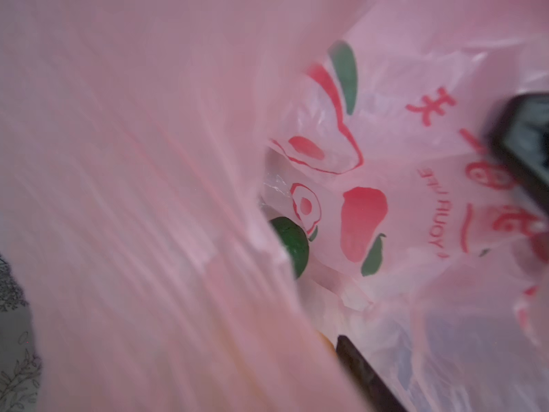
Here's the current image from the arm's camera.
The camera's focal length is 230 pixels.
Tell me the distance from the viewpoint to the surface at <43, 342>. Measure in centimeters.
The range from the camera to the surface at <43, 342> is 15.9 centimeters.
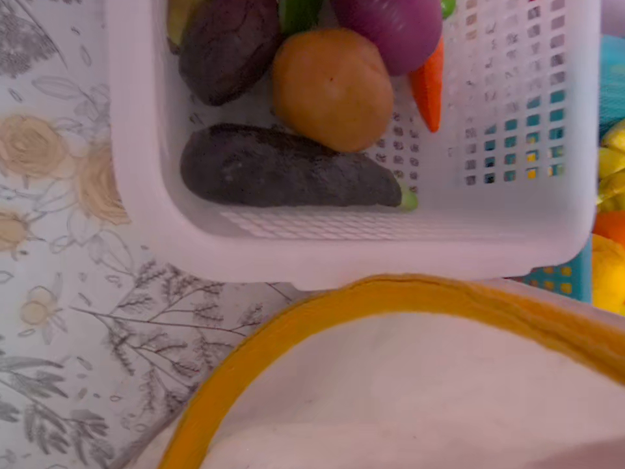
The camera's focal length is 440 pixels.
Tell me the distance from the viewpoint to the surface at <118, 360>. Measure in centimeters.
The range from the camera to the surface at <118, 360> is 23.1 centimeters.
